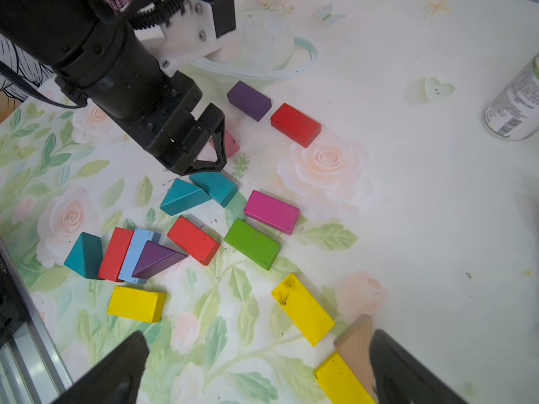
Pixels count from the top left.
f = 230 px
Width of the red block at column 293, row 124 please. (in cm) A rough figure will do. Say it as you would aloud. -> three centimetres
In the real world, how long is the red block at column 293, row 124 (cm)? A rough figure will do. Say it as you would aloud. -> six centimetres
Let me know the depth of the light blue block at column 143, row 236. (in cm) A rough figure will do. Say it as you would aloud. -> twenty-eight centimetres
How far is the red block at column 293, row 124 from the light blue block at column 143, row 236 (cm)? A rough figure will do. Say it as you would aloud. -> twenty-three centimetres
